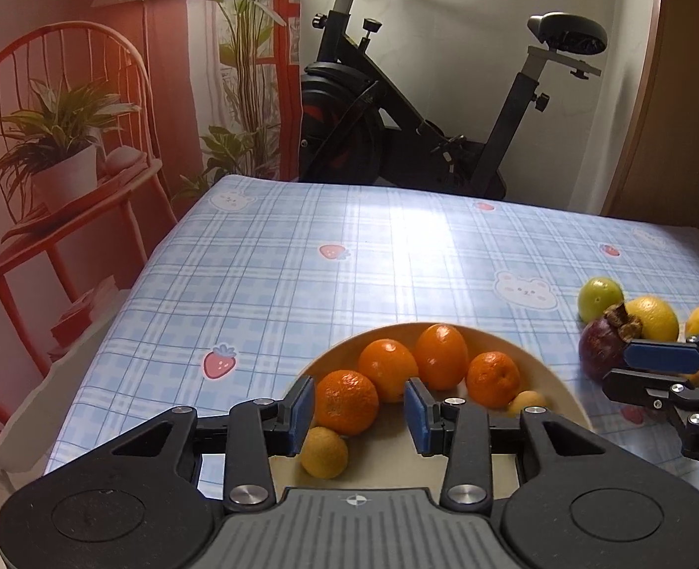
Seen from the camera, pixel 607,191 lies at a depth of 0.679 m.
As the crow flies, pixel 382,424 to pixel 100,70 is 0.708 m.
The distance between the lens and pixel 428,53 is 1.100 m.
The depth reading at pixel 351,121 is 1.055 m.
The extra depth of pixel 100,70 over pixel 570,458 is 0.406 m.
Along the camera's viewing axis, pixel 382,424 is 0.216 m out.
